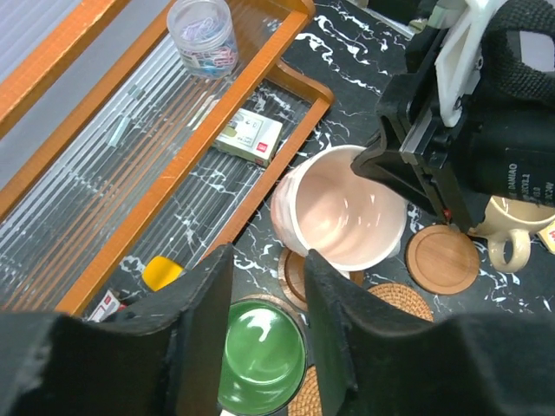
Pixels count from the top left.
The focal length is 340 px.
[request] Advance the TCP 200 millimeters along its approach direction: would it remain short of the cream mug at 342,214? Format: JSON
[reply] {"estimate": false}
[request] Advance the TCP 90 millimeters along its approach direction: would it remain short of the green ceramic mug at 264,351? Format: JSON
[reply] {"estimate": false}
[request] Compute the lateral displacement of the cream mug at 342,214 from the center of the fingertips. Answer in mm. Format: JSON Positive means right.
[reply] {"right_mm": 64}
